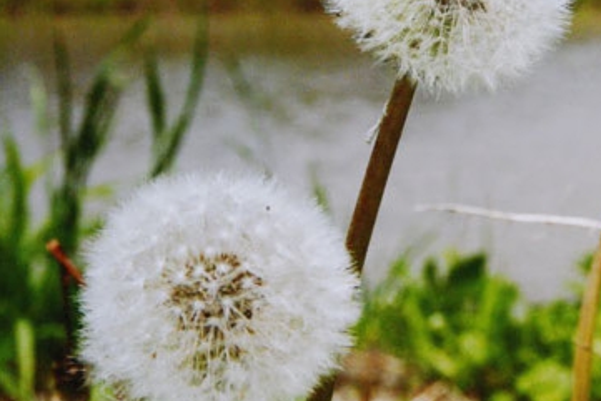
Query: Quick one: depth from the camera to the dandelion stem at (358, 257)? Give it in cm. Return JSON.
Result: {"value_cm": 28.0}
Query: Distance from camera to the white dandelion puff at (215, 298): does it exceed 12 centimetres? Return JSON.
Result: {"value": true}
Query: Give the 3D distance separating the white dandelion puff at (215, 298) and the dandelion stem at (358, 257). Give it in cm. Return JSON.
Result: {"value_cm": 2.5}
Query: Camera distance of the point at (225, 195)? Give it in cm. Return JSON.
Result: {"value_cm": 27.9}
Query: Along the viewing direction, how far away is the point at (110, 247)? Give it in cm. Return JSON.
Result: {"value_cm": 28.0}
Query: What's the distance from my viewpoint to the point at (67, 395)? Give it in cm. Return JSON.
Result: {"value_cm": 31.5}
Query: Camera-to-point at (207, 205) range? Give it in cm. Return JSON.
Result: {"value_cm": 27.8}
